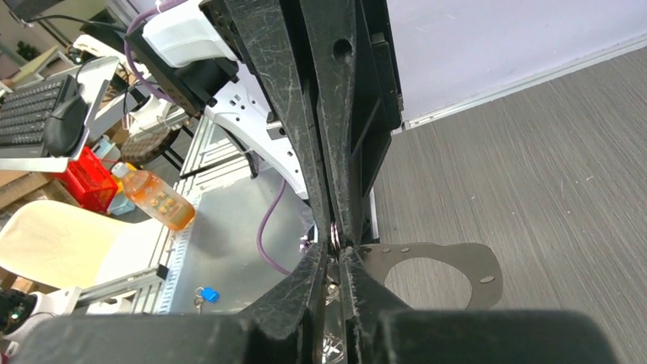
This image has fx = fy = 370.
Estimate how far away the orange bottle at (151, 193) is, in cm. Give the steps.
Physical span ≈ 20.6 cm
Edge pixels: (116, 164), (188, 224)
Span in pixels = √((188 - 116)² + (224 - 164)²) = 94 px
Distance = focal length × physical span / span in pixels = 370 × 20.6 / 94 = 81.1 cm
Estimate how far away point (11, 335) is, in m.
0.805
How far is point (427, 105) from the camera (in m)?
0.837
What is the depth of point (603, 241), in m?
0.481
